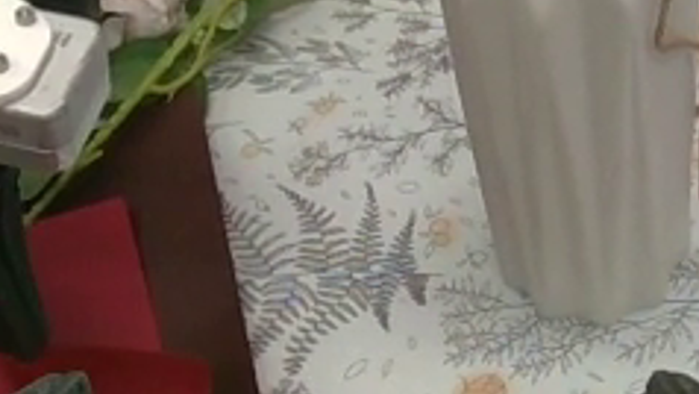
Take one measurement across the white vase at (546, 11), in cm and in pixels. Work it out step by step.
True span ≈ 6.3 cm
Opposite edges: (444, 14), (659, 8)
Span in pixels = sqrt((659 - 444)^2 + (14 - 8)^2) = 215 px
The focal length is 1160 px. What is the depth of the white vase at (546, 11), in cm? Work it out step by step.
Distance = focal length * true span / span in pixels = 1160 * 6.3 / 215 = 34.0 cm
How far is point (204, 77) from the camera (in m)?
0.58
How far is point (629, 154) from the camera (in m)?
0.38
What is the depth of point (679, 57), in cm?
35.0
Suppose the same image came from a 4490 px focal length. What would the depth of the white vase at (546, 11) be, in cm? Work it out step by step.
Distance = focal length * true span / span in pixels = 4490 * 6.3 / 215 = 131.6 cm
